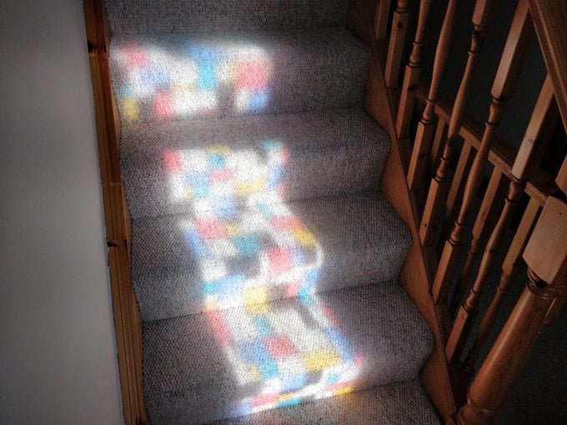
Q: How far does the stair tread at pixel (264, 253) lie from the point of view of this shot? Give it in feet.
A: 7.3
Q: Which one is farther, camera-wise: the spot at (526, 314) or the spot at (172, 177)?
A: spot at (172, 177)
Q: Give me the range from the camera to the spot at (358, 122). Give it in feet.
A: 8.1
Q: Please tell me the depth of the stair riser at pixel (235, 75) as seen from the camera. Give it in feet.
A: 7.8
